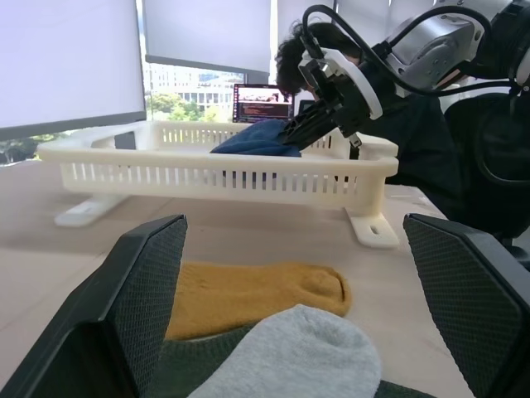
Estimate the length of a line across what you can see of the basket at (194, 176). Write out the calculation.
Actual span ≈ 31.6 cm
Opposite edges: (60, 167), (382, 189)
Span in pixels = sqrt((382 - 60)^2 + (189 - 167)^2) = 323 px
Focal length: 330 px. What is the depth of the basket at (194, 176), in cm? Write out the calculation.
Distance from the camera = focal length * actual span / span in pixels = 330 * 31.6 / 323 = 32.3 cm
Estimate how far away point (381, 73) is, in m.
0.305
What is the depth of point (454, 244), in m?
0.077
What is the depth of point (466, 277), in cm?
7.2
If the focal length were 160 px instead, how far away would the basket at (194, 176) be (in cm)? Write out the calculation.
Distance from the camera = focal length * actual span / span in pixels = 160 * 31.6 / 323 = 15.7 cm
